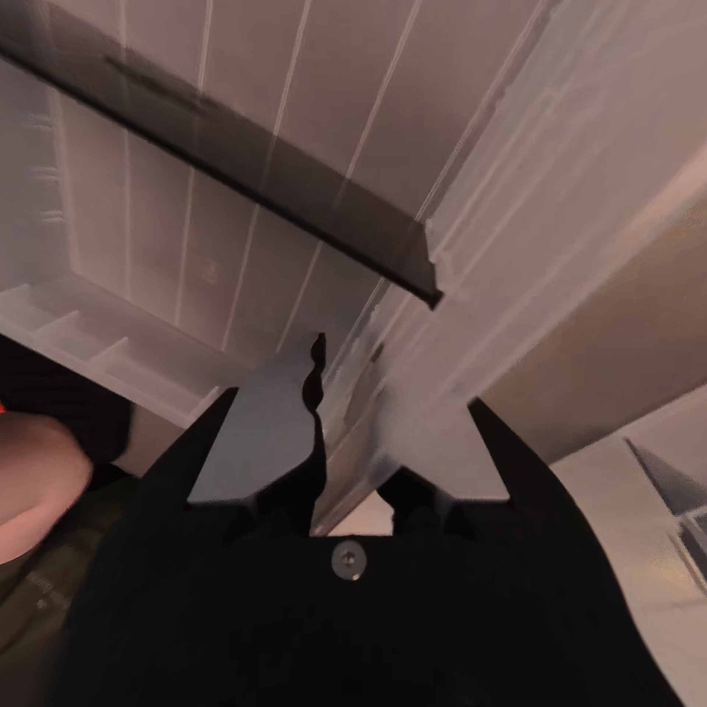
What's the depth to the point at <301, 504>?
That's 0.075 m.
Can you see whether the point at <245, 506> or the point at <376, 501> is farther from the camera?
It would be the point at <376, 501>.
Is it more than 0.06 m from the camera to the point at <139, 171>?
Yes
